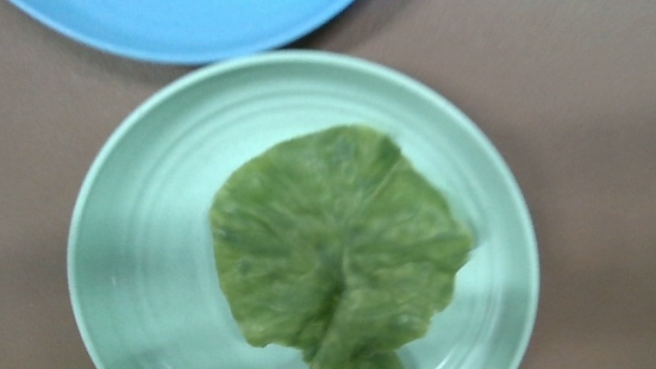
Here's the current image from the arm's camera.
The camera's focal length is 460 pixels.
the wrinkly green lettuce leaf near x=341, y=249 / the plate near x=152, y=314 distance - 4 inches.
